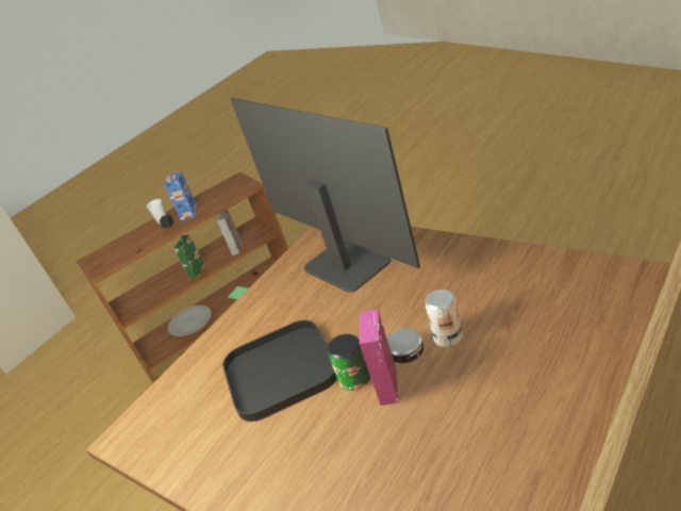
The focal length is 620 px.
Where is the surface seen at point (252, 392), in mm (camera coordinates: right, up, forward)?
(-204, -318, 1445)

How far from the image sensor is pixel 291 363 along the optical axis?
1.490 meters

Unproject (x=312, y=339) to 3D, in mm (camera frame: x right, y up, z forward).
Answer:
(-70, -207, 1541)

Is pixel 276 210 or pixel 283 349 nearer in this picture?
pixel 283 349

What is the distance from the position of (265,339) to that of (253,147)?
1.828 feet

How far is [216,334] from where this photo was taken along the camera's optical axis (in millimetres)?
1660

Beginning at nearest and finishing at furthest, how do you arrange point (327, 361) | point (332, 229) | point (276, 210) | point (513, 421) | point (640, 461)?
point (640, 461) < point (513, 421) < point (327, 361) < point (332, 229) < point (276, 210)

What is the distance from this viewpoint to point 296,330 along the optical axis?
1.584 metres

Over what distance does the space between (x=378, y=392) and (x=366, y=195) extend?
0.466 metres

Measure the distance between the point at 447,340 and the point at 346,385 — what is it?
247 mm

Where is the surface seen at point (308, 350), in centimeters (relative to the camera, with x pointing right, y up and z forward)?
(-7.9, -23.2, 151.1)

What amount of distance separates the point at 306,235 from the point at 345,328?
0.482 meters

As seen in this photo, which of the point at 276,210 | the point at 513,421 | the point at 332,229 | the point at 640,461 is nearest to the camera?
the point at 640,461

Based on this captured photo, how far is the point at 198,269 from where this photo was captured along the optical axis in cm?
273.5

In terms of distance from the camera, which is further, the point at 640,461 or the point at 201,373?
the point at 201,373

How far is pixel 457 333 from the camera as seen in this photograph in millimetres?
1384

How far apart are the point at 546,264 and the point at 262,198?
1554 millimetres

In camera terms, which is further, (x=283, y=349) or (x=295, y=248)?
(x=295, y=248)

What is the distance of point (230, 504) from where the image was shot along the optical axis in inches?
47.90

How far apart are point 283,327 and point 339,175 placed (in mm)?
407

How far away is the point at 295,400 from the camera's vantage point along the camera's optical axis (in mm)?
1379

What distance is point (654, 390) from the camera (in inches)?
29.55

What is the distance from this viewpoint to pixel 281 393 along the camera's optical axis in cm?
141.8
